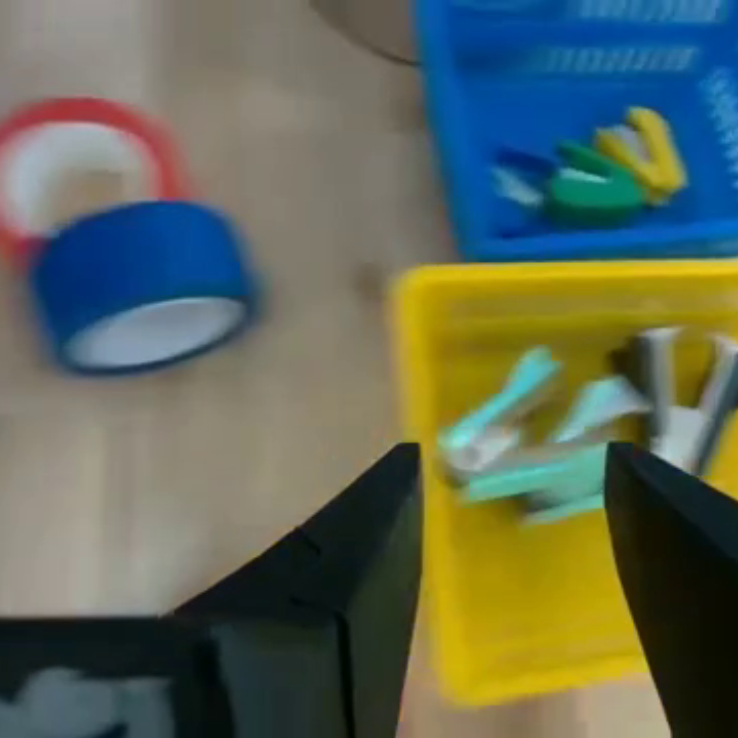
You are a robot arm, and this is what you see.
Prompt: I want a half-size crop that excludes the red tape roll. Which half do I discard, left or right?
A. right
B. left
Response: B.

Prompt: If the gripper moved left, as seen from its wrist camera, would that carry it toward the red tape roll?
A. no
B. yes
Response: B.

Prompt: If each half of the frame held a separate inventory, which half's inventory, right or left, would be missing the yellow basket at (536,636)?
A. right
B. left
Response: B.

